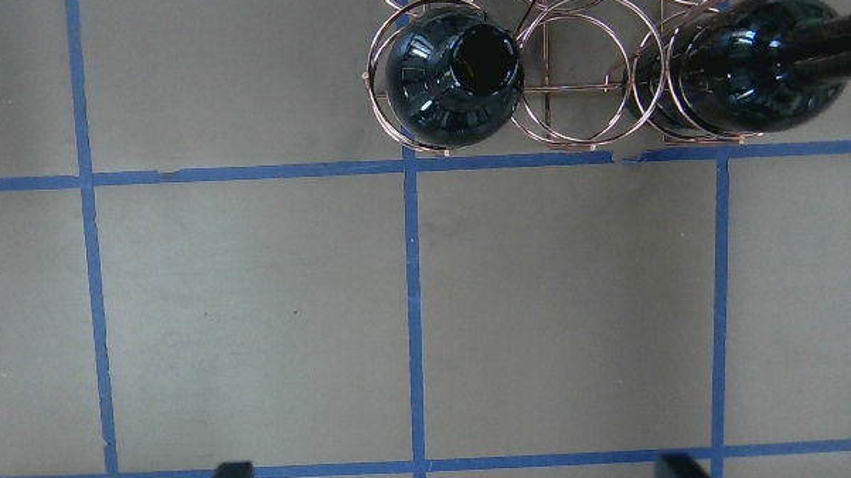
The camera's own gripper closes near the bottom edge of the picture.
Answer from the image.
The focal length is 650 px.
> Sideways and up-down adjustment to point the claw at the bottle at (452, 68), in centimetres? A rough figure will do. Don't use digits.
Right by one centimetre and up by eleven centimetres
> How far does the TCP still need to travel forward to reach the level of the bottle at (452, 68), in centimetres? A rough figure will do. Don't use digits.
Nine centimetres
